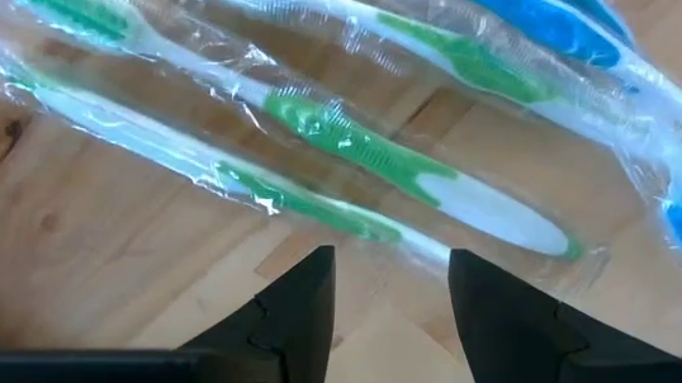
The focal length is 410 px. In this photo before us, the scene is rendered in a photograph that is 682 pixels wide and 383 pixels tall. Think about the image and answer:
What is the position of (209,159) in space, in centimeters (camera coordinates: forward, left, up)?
(12.0, 3.8, 0.9)

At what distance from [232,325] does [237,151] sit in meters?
0.07

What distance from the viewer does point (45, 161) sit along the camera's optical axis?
0.12 metres

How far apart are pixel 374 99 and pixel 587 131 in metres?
0.07

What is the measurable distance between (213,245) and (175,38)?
0.06 metres

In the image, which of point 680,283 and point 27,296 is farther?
point 680,283

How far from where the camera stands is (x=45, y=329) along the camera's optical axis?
13.9 centimetres

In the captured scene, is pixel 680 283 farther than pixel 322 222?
Yes

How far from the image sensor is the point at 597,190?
143mm

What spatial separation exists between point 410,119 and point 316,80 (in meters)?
0.03

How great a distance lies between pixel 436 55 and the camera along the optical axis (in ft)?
0.38

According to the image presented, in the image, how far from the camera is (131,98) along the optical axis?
0.12m

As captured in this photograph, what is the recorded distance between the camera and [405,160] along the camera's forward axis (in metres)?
0.13

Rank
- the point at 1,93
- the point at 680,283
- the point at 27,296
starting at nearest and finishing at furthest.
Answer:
the point at 1,93 → the point at 27,296 → the point at 680,283

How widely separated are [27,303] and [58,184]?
4.5 cm

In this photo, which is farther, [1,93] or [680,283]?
[680,283]

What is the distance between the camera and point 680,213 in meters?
0.12

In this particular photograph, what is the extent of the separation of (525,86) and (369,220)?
2.47 inches

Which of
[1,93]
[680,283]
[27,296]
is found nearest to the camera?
[1,93]

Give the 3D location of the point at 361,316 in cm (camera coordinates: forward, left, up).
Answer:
(15.1, -0.8, -4.6)

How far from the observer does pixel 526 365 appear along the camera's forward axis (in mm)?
63

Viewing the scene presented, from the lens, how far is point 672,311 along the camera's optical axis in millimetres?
167

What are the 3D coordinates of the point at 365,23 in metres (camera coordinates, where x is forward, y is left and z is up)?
(0.113, -0.007, 0.046)
